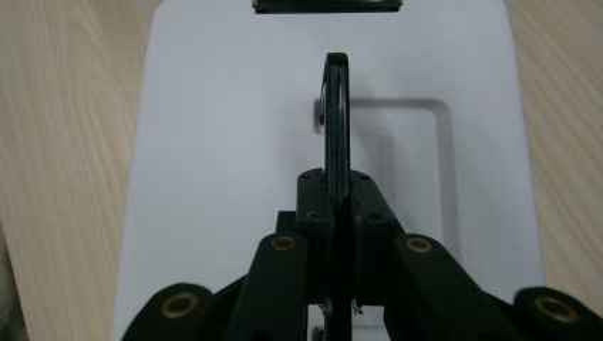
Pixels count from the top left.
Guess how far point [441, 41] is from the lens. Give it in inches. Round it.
Maybe 6 inches.
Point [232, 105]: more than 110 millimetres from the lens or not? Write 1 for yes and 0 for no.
1
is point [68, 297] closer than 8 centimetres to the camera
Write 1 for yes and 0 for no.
0
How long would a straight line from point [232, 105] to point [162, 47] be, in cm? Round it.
Roughly 5 centimetres.
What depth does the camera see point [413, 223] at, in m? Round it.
Roughly 0.13 metres.
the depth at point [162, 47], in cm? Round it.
Close to 15 centimetres.
